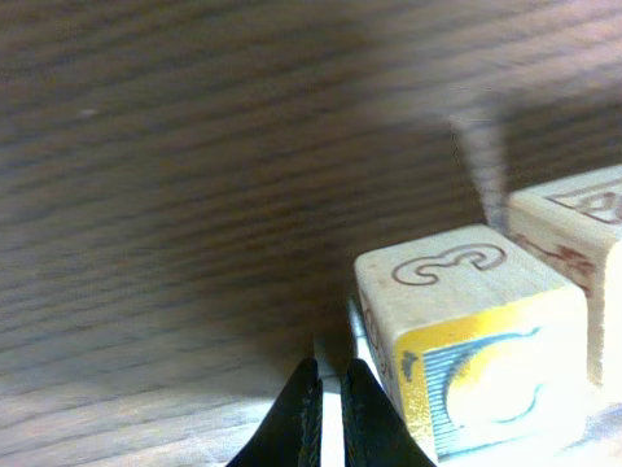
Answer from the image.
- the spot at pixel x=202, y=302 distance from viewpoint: 87 millimetres
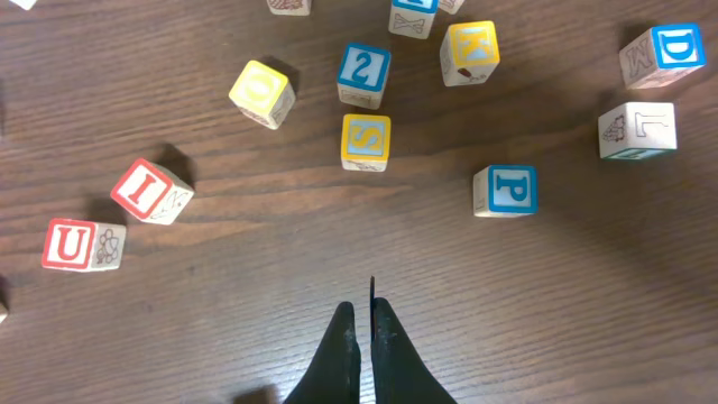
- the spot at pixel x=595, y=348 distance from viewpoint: 239 millimetres
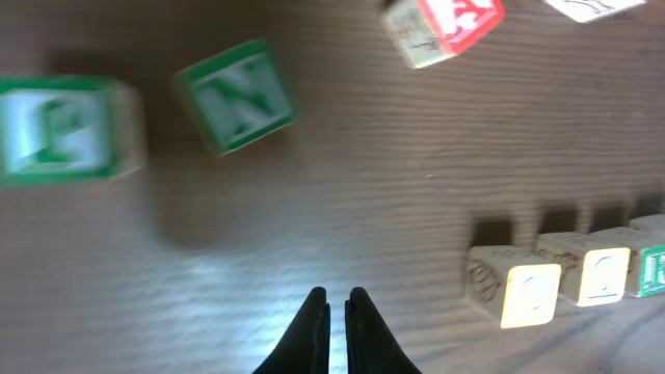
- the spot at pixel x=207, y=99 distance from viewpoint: 108 millimetres
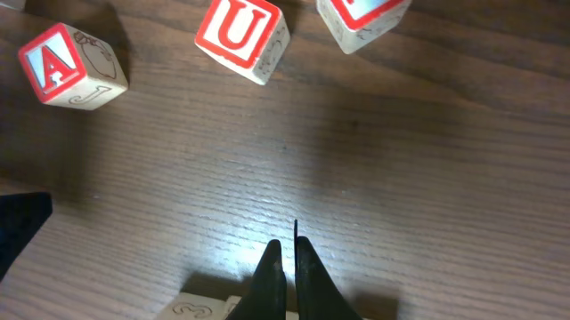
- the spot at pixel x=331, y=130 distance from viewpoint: 149 millimetres
